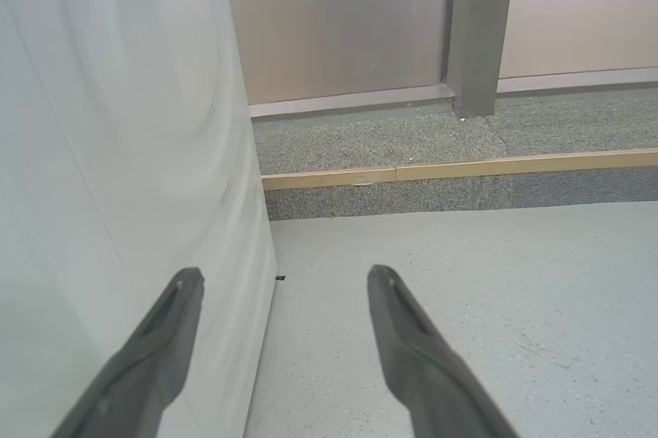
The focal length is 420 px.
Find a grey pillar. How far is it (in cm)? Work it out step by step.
Location: (481, 11)
Opposite edges: (448, 13), (506, 20)
Size in pixels = √((506 - 448)² + (20 - 13)²) = 58 px
Actual size ≈ 13.0 cm
Depth = focal length × actual size / size in pixels = 420 × 13.0 / 58 = 94.1 cm
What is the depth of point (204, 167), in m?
0.435
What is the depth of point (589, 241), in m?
0.768
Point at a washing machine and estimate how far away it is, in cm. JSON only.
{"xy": [44, 129], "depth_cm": 21.3}
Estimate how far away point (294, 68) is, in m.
1.096
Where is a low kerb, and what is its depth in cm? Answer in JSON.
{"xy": [506, 165], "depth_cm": 85.0}
